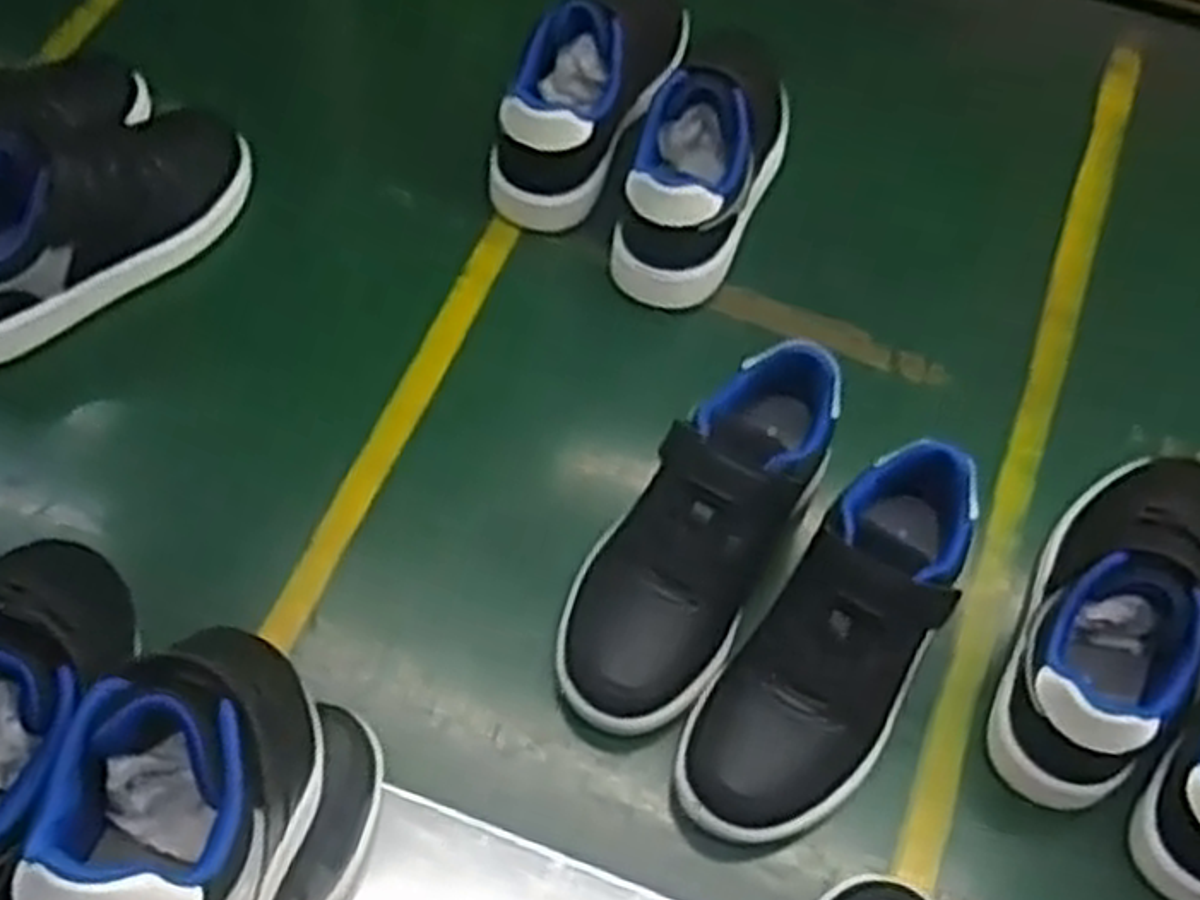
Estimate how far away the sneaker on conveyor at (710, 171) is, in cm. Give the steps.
Edge pixels: (760, 44), (634, 302)
Actual size ~ 18.1 cm
Apparent size = sqrt((760 - 634)**2 + (302 - 44)**2) = 287 px
Focal length ~ 1280 px
Depth = focal length * actual size / apparent size = 1280 * 18.1 / 287 = 80.7 cm
